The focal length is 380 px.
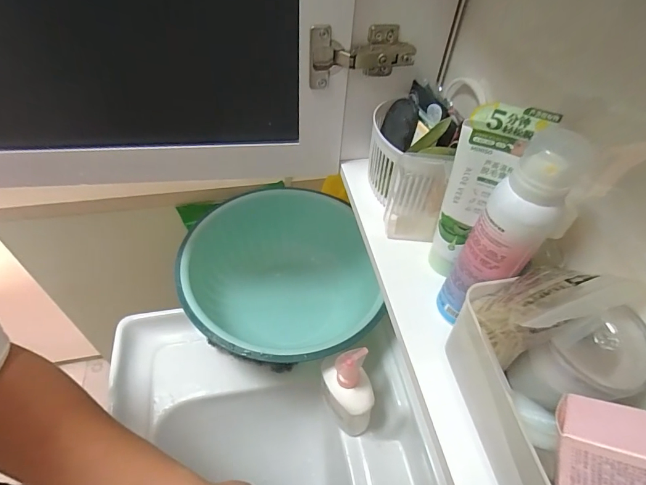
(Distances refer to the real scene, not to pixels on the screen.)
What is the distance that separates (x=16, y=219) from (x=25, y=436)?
691 mm

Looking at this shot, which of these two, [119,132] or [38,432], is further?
[119,132]

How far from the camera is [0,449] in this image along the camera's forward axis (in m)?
0.326

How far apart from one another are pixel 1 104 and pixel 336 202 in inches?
19.59

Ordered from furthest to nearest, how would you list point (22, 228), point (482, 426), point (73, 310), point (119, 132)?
point (73, 310), point (22, 228), point (119, 132), point (482, 426)

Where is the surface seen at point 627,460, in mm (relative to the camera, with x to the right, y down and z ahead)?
(133, 95, 168)

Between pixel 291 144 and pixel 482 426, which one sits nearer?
pixel 482 426

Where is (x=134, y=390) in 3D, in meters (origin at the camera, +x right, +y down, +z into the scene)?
(-0.329, 0.257, 0.667)

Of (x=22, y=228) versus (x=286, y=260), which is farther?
(x=22, y=228)

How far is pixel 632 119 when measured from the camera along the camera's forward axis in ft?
1.493

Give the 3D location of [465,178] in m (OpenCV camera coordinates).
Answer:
(0.114, -0.051, 0.306)

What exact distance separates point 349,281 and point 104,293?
699 mm

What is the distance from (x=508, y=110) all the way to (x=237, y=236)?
1.770ft

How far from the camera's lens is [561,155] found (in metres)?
0.217

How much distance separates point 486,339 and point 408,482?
43.9cm

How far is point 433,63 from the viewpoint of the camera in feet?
1.337

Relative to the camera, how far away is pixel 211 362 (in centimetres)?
68.8

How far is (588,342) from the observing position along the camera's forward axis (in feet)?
0.791

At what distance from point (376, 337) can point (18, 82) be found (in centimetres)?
56.6

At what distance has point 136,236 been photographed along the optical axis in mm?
932

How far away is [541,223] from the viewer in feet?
0.789

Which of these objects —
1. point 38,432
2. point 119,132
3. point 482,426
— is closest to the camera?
point 482,426

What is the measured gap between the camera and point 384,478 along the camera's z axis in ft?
1.931
